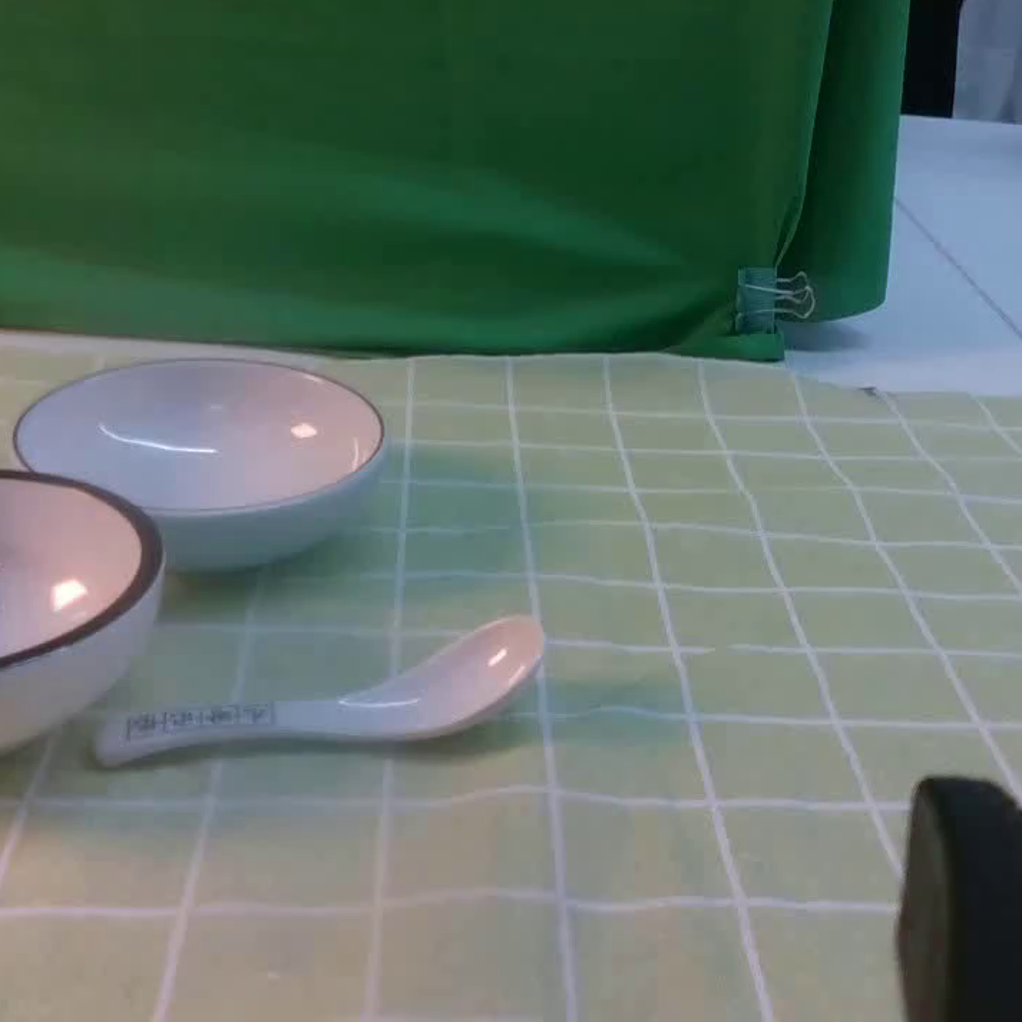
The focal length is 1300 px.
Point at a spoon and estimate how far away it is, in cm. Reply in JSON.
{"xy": [452, 690], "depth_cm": 38.5}
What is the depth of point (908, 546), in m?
0.502
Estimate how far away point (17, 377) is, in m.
0.581
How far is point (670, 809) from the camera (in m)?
0.360
